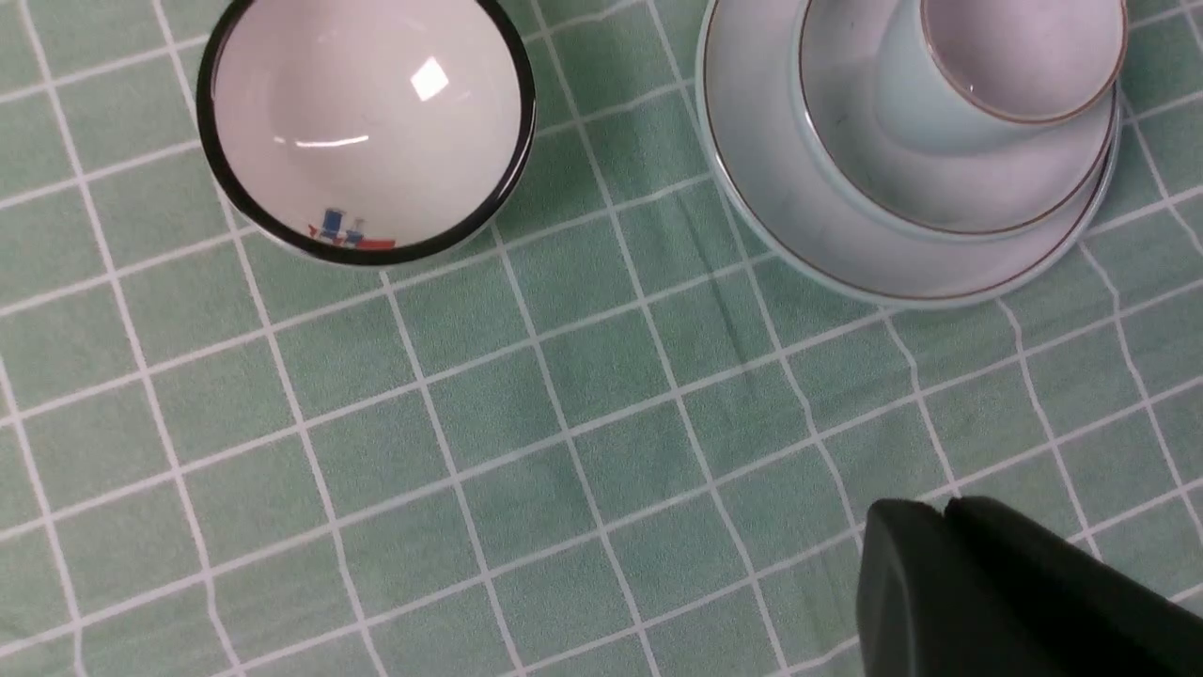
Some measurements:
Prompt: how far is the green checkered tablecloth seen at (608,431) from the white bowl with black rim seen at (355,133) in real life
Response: approximately 15.1cm

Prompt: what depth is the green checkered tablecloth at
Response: approximately 34.3cm

